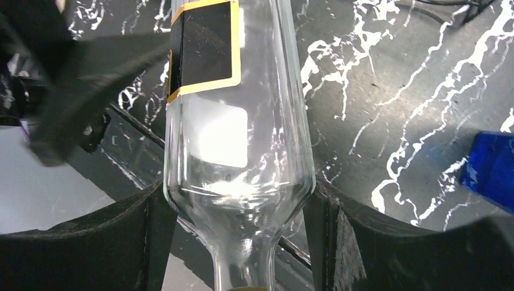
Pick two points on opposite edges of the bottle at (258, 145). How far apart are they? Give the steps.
Actual size ≈ 6.6 cm
Opposite edges: (165, 145), (310, 145)
Size in pixels = 310 - 165 = 145 px
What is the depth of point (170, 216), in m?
0.13
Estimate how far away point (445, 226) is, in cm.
27.2
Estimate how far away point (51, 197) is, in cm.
44.8
